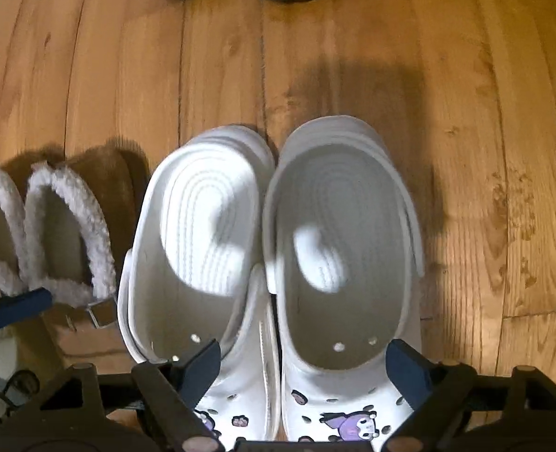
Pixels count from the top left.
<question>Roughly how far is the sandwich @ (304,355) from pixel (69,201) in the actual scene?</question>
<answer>This photo doesn't show any sandwich.</answer>
